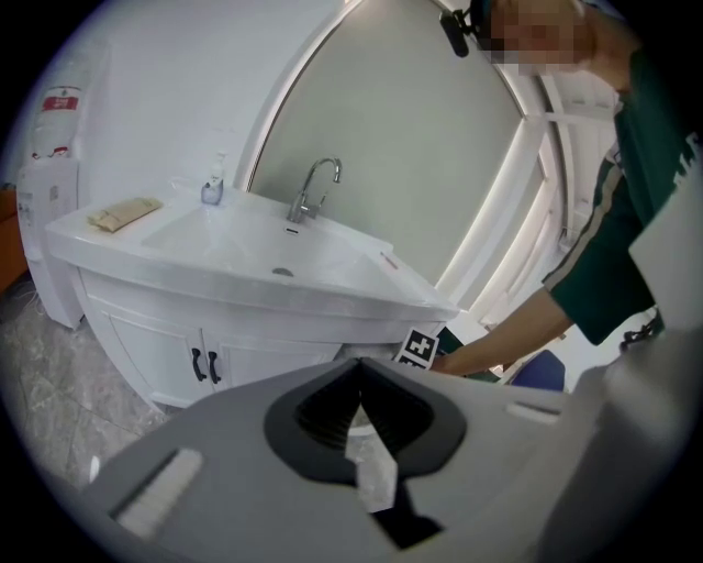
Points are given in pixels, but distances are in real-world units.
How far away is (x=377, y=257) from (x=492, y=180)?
4.344 ft

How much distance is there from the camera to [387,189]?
823mm

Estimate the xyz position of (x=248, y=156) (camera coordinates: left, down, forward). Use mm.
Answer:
(411, -488, 494)

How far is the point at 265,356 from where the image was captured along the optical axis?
12.08 inches

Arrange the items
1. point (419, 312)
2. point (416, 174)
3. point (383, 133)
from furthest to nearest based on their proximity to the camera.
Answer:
point (416, 174) > point (383, 133) > point (419, 312)

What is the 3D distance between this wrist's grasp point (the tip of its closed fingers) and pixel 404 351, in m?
0.22

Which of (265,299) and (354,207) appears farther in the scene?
(354,207)

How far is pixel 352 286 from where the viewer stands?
0.62 m

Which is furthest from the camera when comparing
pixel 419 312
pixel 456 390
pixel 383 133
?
pixel 383 133

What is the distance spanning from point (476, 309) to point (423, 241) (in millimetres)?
1675

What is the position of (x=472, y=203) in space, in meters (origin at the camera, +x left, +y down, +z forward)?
(-0.949, -0.613, 1.082)

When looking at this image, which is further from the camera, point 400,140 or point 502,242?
point 502,242

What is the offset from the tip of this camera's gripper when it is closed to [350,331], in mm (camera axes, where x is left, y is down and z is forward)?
(14, 54, 231)

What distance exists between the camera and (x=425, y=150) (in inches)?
29.63

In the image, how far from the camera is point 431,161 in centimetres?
79.9

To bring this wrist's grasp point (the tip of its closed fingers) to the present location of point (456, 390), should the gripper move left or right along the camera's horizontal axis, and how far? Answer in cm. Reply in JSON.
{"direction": "right", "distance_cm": 3.9}

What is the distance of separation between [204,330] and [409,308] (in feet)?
1.34

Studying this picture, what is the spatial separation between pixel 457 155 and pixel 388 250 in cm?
82.3

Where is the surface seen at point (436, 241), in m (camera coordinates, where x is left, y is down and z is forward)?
(-0.628, -0.299, 1.160)

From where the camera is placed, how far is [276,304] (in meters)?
0.23

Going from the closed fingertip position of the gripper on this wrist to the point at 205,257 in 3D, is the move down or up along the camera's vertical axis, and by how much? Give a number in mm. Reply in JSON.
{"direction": "up", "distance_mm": 116}

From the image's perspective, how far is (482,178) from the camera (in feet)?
3.20

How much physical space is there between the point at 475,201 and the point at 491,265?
0.99 metres

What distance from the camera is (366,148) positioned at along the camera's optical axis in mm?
673

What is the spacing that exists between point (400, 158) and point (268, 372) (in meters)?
1.06

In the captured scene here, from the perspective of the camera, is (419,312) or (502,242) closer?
(419,312)

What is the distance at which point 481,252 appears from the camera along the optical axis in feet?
3.88
